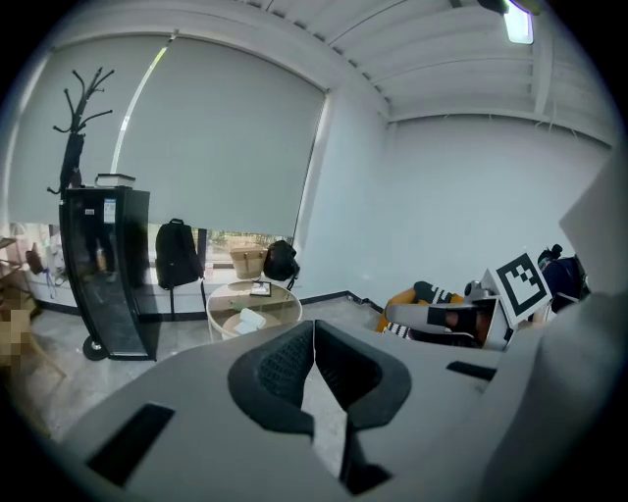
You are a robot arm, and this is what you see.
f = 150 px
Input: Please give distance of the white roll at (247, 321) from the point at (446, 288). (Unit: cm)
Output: around 207 cm
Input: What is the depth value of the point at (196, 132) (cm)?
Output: around 89 cm
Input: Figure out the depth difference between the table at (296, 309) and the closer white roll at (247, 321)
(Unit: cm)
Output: around 28 cm
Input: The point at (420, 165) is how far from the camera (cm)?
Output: around 165 cm
